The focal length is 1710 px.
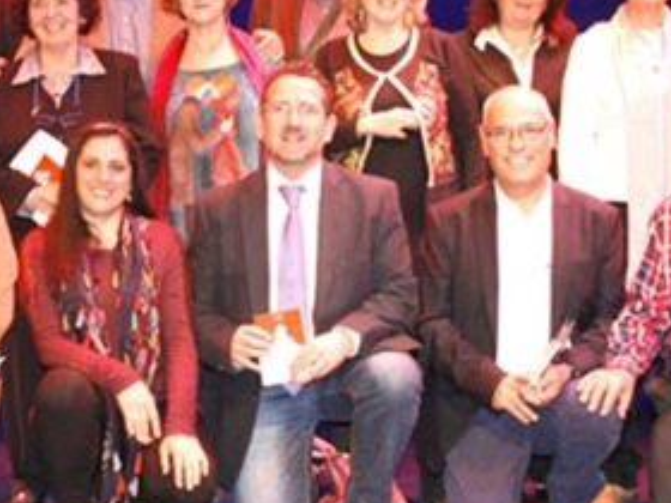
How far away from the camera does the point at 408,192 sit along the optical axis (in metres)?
5.02

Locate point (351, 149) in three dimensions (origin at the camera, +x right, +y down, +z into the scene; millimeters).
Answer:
(46, -299, 5038)

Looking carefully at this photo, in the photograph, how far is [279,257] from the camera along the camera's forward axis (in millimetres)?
4525

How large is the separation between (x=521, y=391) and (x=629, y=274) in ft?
3.15

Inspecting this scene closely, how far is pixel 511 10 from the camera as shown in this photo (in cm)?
519

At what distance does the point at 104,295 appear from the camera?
4433 mm

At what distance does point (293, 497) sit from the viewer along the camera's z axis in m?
4.49

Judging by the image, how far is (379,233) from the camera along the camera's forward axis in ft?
14.9

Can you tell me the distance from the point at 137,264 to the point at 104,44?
1402 mm

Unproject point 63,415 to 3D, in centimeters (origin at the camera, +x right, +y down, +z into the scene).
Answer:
(-68, 41, 426)

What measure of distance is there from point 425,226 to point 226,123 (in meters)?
0.67

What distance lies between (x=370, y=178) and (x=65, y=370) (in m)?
0.96

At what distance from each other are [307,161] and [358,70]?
588mm

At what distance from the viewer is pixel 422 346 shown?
15.0 ft

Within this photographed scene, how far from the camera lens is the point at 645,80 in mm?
5059

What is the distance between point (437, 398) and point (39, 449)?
1.06 m

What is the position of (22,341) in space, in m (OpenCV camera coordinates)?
(-0.93, 0.27, 5.05)

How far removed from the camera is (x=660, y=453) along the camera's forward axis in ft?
14.9
